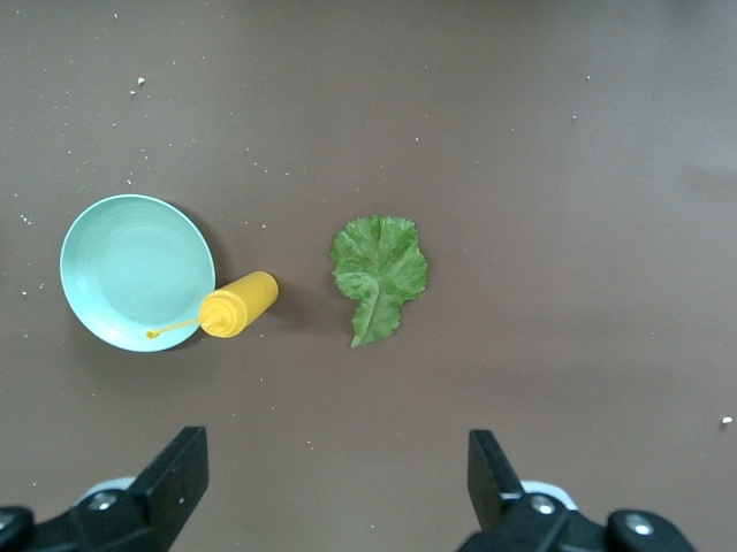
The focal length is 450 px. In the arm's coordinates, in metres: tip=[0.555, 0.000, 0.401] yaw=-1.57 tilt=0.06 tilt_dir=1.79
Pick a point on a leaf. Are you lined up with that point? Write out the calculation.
Leaf: at (378, 274)
Going straight down, the gripper lands at: (378, 285)
Gap right in the image ≈ 0.001 m
Gap up in the image ≈ 0.014 m
Image right, in the arm's axes = (cos(yaw), sin(yaw)) = (cos(-1.57), sin(-1.57)) = (0.001, -1.000)
Image up, in the arm's axes = (-sin(yaw), cos(yaw)) = (1.000, 0.001)
Move = gap right × image right + gap up × image up = 0.001 × (0.001, -1.000) + 0.014 × (1.000, 0.001) = (0.014, -0.001) m
Goal = tip + move = (0.555, 0.000) + (0.014, -0.001) = (0.569, -0.001) m
Length of the move = √(0.014² + (-0.001)²) = 0.014 m
Lined up (within 0.02 m)? 0.014 < 0.02, so yes
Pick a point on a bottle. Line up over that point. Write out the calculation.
Bottle: at (237, 305)
Going straight down, the gripper lands at: (378, 285)
Gap right in the image ≈ -0.131 m
Gap up in the image ≈ 0.000 m
Image right, in the arm's axes = (cos(yaw), sin(yaw)) = (cos(-1.57), sin(-1.57)) = (0.001, -1.000)
Image up, in the arm's axes = (-sin(yaw), cos(yaw)) = (1.000, 0.001)
Move = gap right × image right + gap up × image up = -0.131 × (0.001, -1.000) + 0.000 × (1.000, 0.001) = (0.000, 0.131) m
Goal = tip + move = (0.555, 0.000) + (0.000, 0.131) = (0.555, 0.131) m
Length of the move = √(0.000² + 0.131²) = 0.131 m
Lined up before moving (within 0.02 m)? 0.131 ≥ 0.02, so no
